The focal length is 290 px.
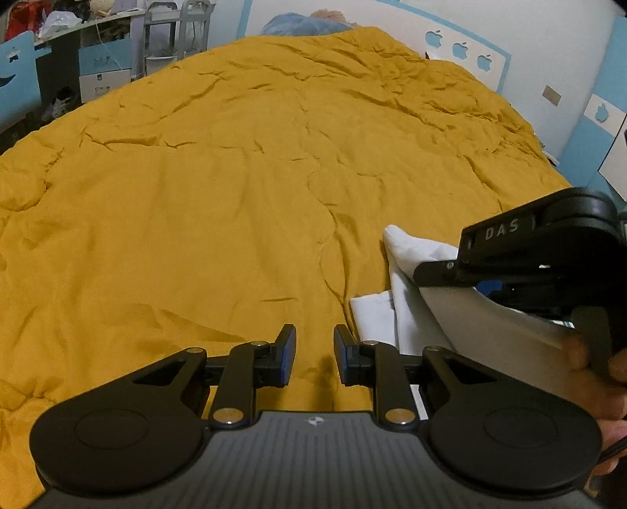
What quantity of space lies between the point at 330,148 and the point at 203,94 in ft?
1.001

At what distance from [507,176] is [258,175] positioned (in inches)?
21.77

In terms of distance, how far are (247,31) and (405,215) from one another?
160.6cm

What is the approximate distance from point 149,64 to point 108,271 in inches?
56.98

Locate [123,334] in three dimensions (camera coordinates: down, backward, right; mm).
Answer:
(45, -149, -121)

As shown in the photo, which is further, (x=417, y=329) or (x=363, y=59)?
(x=363, y=59)

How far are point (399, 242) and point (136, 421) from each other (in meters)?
0.223

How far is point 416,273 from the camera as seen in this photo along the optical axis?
19.6cm

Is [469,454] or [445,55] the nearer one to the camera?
[469,454]

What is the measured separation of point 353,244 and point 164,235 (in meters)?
0.163

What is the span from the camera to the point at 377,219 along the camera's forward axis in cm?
29.1

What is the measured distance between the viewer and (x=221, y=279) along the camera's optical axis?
19.8 centimetres

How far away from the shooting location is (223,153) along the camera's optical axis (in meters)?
0.320

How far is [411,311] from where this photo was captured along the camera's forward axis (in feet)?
0.645

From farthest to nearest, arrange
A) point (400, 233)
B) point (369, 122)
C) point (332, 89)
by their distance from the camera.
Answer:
1. point (332, 89)
2. point (369, 122)
3. point (400, 233)

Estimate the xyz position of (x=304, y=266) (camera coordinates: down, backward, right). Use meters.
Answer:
(0.003, -0.224, -0.008)

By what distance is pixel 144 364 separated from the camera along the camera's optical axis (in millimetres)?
142

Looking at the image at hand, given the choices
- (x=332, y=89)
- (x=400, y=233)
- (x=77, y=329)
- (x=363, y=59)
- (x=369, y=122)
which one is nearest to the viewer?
(x=77, y=329)

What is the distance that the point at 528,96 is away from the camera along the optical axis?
4.241 feet

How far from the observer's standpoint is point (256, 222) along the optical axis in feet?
0.809

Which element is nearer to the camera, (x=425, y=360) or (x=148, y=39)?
(x=425, y=360)

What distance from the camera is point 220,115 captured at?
40.5 centimetres

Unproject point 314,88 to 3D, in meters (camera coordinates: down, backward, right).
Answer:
(-0.462, -0.666, -0.002)
